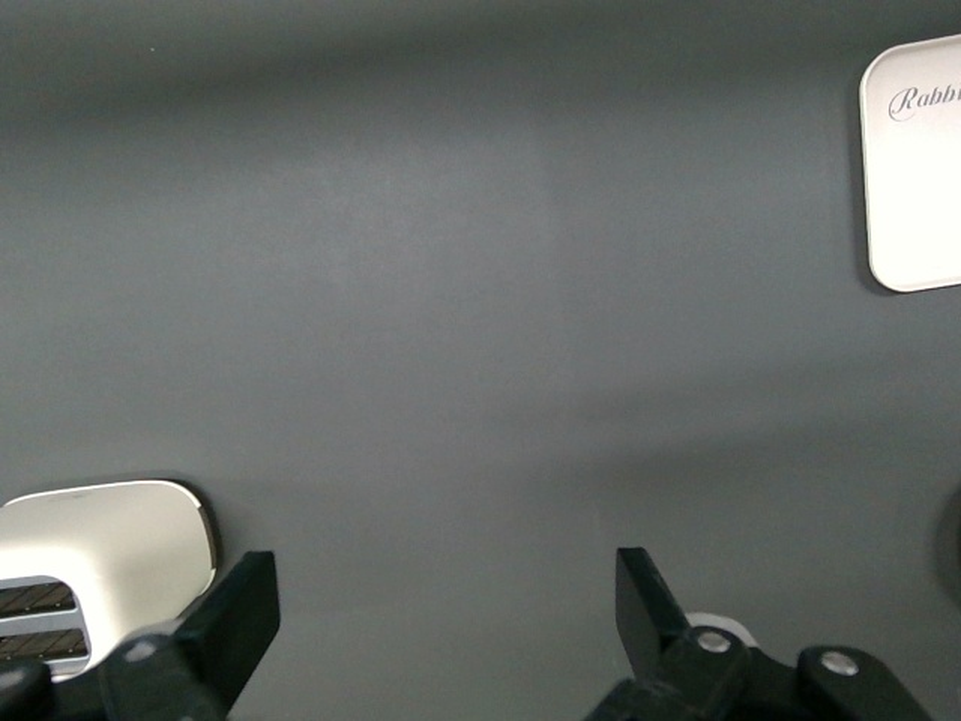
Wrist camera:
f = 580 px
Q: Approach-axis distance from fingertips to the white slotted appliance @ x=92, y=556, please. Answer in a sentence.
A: Only counting the approach direction, the white slotted appliance @ x=92, y=556 is forward of the fingertip plane by 28.5 centimeters.
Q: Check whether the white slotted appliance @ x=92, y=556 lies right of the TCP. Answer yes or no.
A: No
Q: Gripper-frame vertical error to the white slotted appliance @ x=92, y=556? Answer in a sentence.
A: The gripper's vertical error to the white slotted appliance @ x=92, y=556, expressed in its own frame, is 11.4 centimeters down.
